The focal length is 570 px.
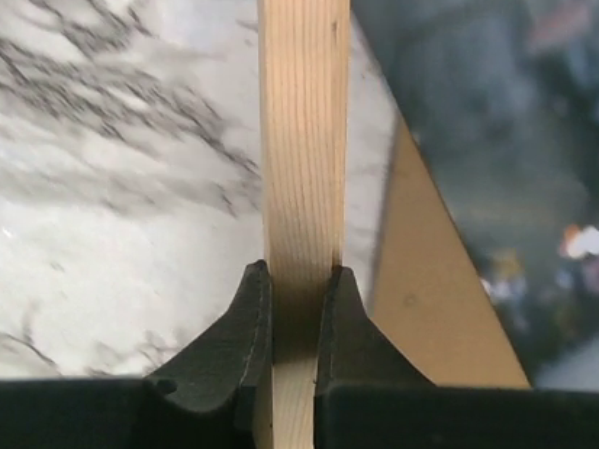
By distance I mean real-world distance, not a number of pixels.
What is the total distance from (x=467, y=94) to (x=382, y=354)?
10.7 centimetres

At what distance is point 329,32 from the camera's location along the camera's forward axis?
113 mm

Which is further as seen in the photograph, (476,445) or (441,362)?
(441,362)

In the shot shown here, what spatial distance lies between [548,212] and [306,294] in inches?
3.95

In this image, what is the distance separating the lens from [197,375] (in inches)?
3.19

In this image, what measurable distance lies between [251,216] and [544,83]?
0.101 meters

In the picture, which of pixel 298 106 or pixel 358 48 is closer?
pixel 298 106

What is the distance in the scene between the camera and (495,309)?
0.667ft

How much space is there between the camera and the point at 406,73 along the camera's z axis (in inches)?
6.55

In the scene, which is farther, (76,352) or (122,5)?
(76,352)

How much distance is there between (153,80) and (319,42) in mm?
71

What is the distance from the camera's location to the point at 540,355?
0.214m

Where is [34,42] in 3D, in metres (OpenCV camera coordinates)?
(-0.074, -0.051, 0.161)

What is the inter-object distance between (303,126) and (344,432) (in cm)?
9.4

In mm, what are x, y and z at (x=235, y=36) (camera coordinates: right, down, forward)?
(-18, -54, 163)

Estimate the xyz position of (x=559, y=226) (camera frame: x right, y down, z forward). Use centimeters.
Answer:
(8.9, 0.1, 19.0)

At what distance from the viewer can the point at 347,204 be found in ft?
0.616

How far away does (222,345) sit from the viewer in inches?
3.70

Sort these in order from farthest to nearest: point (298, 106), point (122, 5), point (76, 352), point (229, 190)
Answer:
point (76, 352) > point (229, 190) > point (122, 5) > point (298, 106)

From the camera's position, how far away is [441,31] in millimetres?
161

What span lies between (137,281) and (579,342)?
0.165 metres

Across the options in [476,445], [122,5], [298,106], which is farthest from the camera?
[122,5]

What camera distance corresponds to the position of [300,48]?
0.376ft
